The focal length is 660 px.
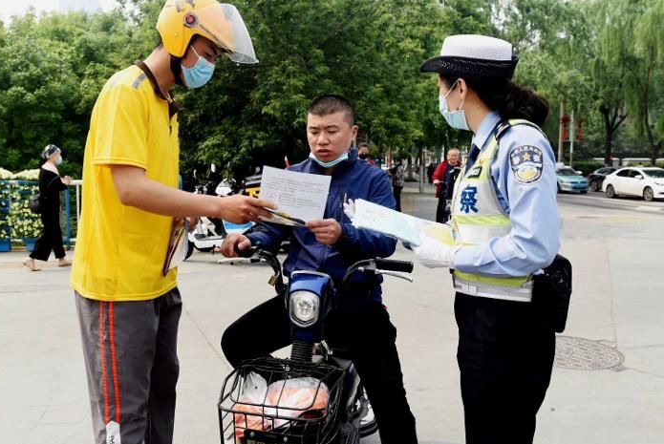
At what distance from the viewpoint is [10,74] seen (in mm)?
19450

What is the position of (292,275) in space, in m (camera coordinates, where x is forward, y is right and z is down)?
(2.72, -0.16, 0.22)

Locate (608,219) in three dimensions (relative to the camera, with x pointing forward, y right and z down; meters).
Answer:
(17.32, 7.25, -0.08)

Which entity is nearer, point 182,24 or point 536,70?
point 182,24

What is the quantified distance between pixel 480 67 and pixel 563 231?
42.6ft

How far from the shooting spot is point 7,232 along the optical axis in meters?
10.8

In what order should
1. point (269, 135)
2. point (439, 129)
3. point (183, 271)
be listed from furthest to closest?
point (439, 129)
point (269, 135)
point (183, 271)

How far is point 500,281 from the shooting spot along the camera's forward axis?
214cm

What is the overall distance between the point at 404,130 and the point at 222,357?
30.8 ft

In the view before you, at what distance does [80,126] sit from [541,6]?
861 inches

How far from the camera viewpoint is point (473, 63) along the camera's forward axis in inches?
87.1

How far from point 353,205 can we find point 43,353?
150 inches

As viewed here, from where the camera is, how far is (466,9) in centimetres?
2698

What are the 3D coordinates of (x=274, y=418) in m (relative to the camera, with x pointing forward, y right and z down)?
(2.22, -0.19, 0.66)

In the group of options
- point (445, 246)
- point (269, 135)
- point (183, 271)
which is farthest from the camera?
point (269, 135)

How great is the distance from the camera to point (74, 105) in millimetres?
19952

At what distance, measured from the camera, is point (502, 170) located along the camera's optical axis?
6.86 ft

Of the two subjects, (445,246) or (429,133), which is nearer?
(445,246)

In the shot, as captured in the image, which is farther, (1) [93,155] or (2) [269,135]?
(2) [269,135]

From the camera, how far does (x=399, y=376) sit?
9.96 feet

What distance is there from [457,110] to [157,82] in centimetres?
110

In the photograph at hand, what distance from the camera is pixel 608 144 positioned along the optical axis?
119 ft

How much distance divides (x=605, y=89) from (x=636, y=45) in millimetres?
3509
